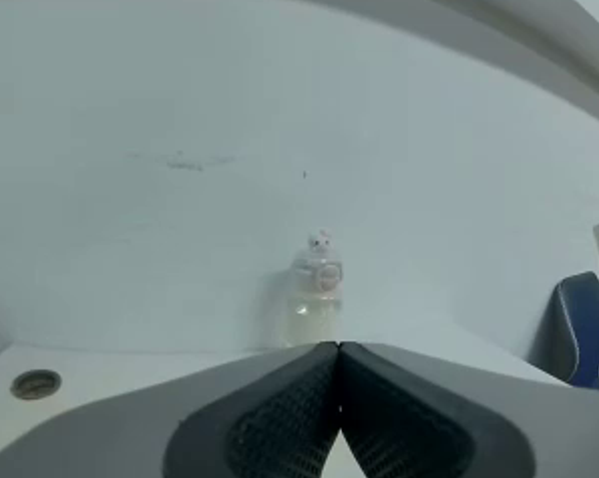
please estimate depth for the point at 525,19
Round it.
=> 0.45 m.
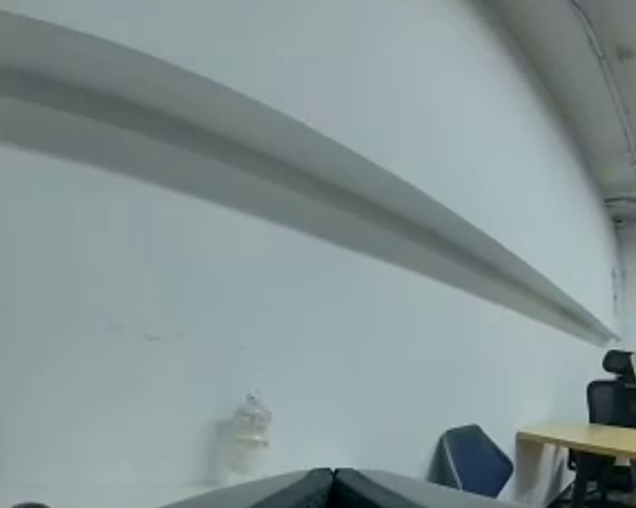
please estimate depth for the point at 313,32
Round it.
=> 0.68 m.
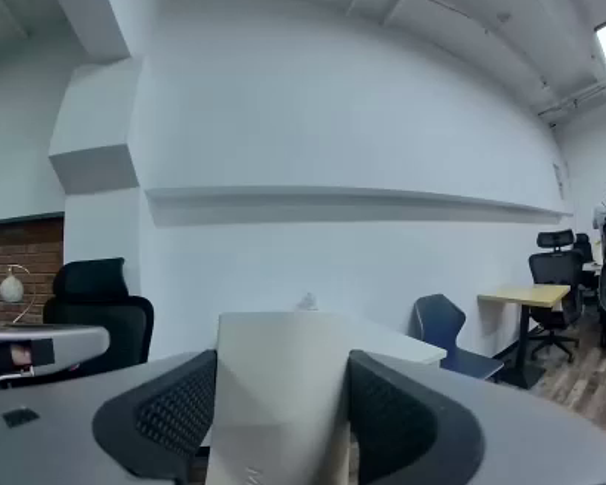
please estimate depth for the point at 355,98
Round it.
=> 1.16 m.
